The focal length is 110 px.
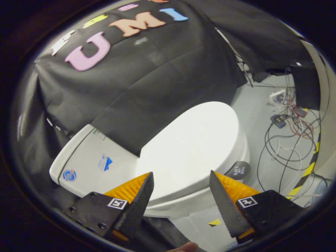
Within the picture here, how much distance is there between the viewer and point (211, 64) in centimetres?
70.6

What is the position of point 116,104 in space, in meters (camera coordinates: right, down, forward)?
(-0.313, -0.150, 0.626)

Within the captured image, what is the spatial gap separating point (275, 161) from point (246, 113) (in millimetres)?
521

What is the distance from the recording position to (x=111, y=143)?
48.3cm

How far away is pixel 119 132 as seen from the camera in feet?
2.235

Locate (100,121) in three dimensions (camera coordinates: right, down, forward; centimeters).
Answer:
(-42.6, -3.3, 62.5)

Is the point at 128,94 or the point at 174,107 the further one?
the point at 174,107

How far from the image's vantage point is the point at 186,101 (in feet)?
2.453

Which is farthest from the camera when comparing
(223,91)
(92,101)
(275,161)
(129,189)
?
(223,91)

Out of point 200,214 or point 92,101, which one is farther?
point 92,101

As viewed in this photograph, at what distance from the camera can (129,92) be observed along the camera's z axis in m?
0.627

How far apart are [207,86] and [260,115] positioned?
1.532 feet

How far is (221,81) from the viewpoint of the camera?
0.789 meters

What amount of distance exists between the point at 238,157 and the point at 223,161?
0.053m

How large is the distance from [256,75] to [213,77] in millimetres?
661

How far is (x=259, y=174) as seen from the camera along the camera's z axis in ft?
1.174

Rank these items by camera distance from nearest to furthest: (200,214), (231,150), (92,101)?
1. (231,150)
2. (200,214)
3. (92,101)

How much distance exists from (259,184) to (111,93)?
943mm

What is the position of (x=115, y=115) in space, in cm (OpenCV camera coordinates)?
(-32.2, -7.8, 64.4)

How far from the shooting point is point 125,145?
71.6 cm

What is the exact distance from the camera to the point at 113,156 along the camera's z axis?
17.04 inches

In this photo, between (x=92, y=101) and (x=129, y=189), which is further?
(x=92, y=101)

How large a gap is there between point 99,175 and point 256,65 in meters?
1.566
